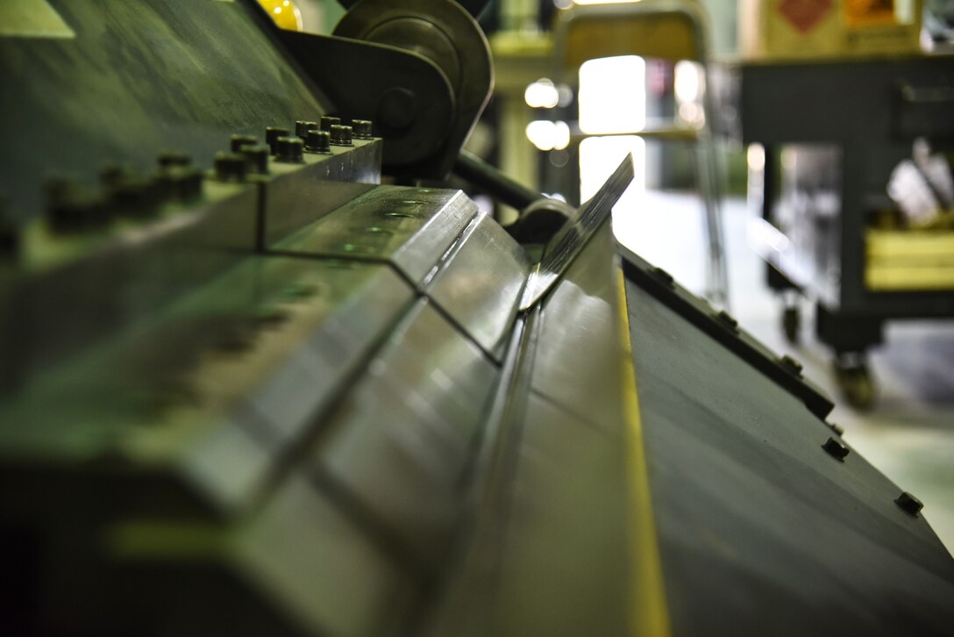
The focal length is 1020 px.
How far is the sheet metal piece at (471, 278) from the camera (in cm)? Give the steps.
Opposite edges: (517, 243), (459, 327)
Actual size ≈ 8.0 cm
Size in pixels = sqrt((517 - 459)^2 + (327 - 243)^2) = 102 px
Depth = focal length * actual size / size in pixels = 1020 * 8.0 / 102 = 80.0 cm
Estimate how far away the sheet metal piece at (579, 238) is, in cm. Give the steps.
Opposite edges: (633, 161), (519, 306)
Actual size ≈ 17.9 cm
Size in pixels = sqrt((633 - 519)^2 + (306 - 161)^2) = 184 px
Depth = focal length * actual size / size in pixels = 1020 * 17.9 / 184 = 99.2 cm
